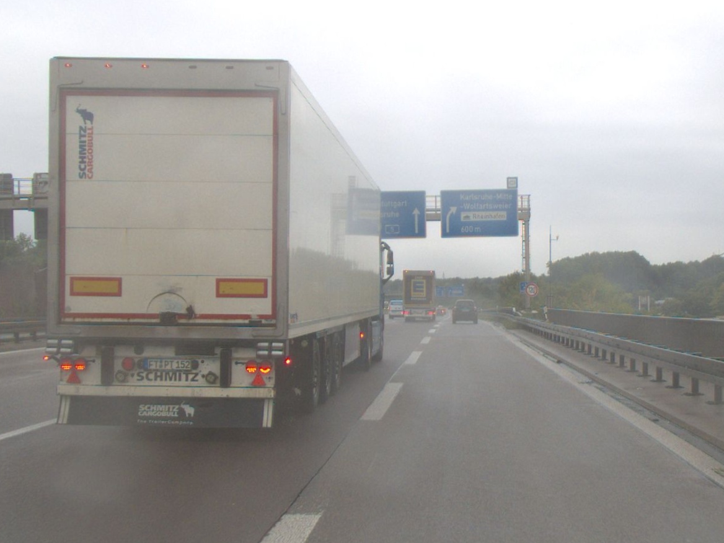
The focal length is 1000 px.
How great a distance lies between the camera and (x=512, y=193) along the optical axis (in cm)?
7708

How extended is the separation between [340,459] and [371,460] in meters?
0.33

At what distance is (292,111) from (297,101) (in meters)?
0.53

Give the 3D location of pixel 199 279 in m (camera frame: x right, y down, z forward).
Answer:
(-1.57, 0.08, 9.92)

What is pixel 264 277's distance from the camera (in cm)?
980

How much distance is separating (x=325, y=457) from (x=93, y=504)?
8.69 feet

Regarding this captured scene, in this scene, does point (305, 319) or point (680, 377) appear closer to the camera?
point (305, 319)

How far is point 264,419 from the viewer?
32.1 ft

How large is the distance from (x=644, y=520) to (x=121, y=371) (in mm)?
5312

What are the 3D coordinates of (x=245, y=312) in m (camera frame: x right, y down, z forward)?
(-1.13, 0.38, 9.89)

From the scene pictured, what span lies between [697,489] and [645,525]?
64.7 inches

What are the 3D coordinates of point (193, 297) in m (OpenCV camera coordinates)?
(-1.63, 0.24, 9.88)

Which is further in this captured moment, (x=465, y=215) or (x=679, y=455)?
(x=465, y=215)

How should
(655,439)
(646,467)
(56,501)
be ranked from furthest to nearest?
(655,439) > (646,467) > (56,501)

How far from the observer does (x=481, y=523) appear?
7.04 metres

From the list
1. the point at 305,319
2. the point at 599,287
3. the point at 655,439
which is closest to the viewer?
the point at 655,439

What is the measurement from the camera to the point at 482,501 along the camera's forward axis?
7685 mm

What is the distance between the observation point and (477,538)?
21.4 ft

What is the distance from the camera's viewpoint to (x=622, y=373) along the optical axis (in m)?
19.5

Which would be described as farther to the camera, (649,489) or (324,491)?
(324,491)

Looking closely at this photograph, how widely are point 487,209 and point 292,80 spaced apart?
6706 cm

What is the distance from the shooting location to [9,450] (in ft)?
32.9

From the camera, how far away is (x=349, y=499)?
26.1 ft
